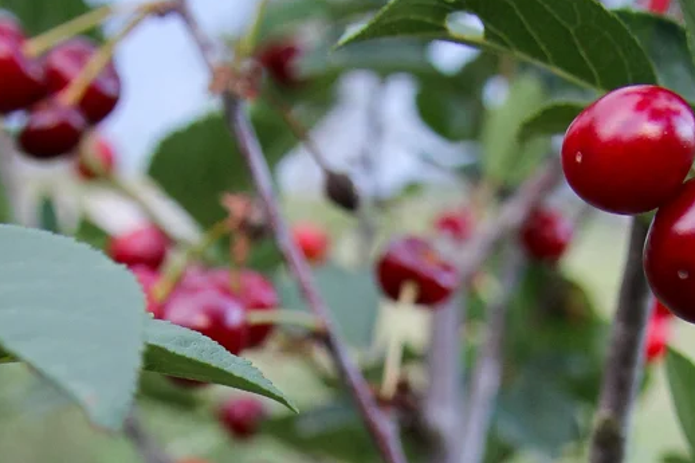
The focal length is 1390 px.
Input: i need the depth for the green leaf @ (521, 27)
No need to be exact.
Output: Roughly 7 in
